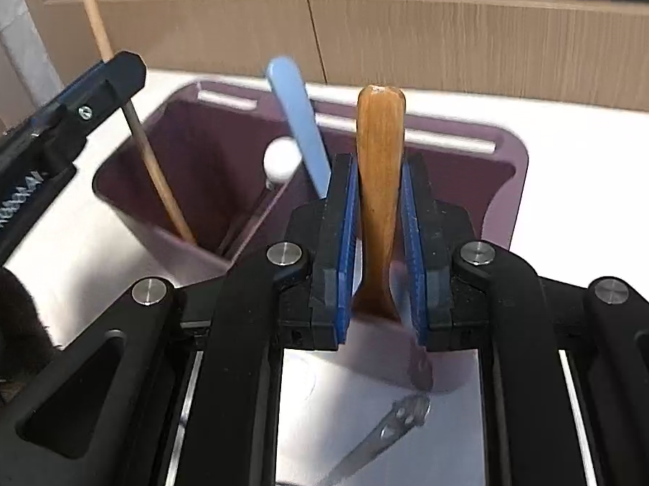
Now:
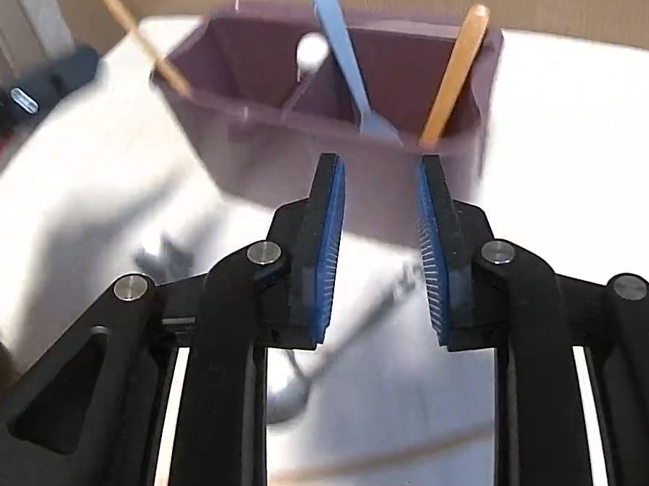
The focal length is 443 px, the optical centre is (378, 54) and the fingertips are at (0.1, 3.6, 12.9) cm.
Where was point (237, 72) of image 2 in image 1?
[205, 163]
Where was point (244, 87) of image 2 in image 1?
[214, 189]
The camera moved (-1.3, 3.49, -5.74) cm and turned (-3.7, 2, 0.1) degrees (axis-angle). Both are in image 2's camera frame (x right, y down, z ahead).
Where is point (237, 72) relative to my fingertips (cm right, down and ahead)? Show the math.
In image 1: (205, 163)
Lens distortion: too large to triangulate
Depth by eye: about 30.3 cm
Right of the camera: about -10.0 cm
Down from the camera: about 1.3 cm
From the fingertips = (right, down, depth) - fingertips = (-10.0, 1.3, 30.3) - (0.1, 3.6, 12.9) = (-10.1, -2.3, 17.4) cm
Between the fingers? no
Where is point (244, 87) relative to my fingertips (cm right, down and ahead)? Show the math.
In image 1: (214, 189)
Lens distortion: too large to triangulate
Depth by eye: about 31.1 cm
Right of the camera: about -9.7 cm
Down from the camera: about 2.4 cm
From the fingertips = (right, down, depth) - fingertips = (-9.7, 2.4, 31.1) - (0.1, 3.6, 12.9) = (-9.8, -1.2, 18.2) cm
Between the fingers? no
